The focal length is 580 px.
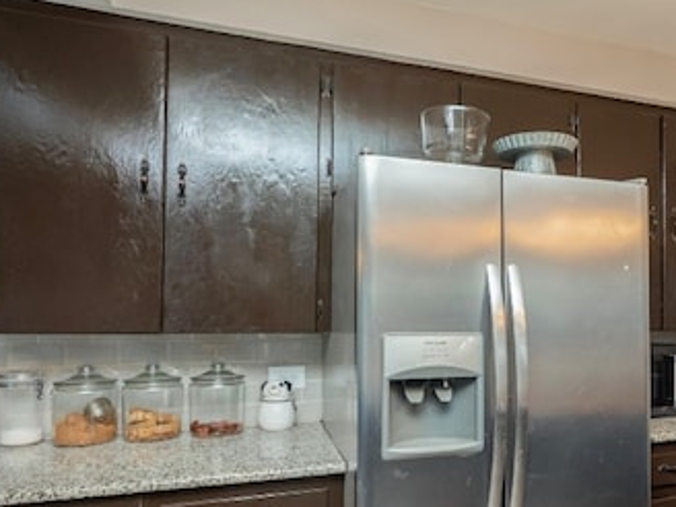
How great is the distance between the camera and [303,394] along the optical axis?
2.45 meters

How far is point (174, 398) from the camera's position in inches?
91.6

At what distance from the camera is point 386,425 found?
1.58 metres

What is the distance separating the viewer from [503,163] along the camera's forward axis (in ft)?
7.56

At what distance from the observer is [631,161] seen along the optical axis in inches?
98.5

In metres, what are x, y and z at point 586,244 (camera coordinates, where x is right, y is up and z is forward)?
(0.77, 0.03, 1.72)

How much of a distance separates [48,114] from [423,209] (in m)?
1.27

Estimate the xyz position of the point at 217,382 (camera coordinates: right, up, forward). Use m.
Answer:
(-0.44, -0.50, 2.34)

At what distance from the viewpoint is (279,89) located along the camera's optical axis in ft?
7.52

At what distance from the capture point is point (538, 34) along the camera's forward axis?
2.46 metres

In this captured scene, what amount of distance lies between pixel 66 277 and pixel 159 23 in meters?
0.90

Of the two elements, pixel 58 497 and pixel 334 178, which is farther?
pixel 334 178

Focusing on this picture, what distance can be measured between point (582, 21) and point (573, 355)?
147 cm

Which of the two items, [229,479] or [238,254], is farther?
[238,254]

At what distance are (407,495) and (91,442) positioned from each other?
45.6 inches

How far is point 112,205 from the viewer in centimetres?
217

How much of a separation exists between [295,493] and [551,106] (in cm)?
187

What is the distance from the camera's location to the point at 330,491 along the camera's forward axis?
1.75 meters

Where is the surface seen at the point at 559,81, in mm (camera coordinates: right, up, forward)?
(946, 730, 2449)

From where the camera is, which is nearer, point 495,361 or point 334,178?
point 495,361

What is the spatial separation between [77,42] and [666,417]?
2.63m
